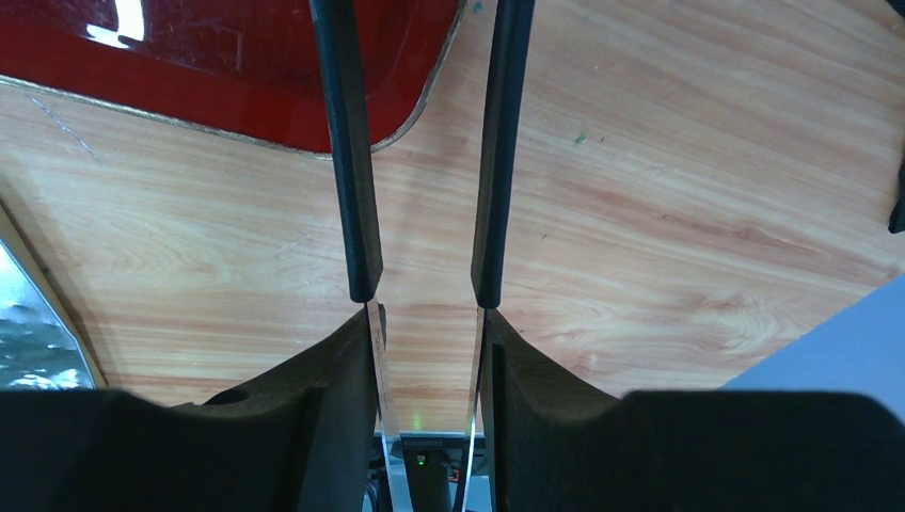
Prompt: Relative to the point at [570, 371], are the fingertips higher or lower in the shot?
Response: Higher.

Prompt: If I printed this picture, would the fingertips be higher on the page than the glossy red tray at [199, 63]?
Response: No.

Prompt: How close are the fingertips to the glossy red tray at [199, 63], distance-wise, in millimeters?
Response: 105 millimeters.

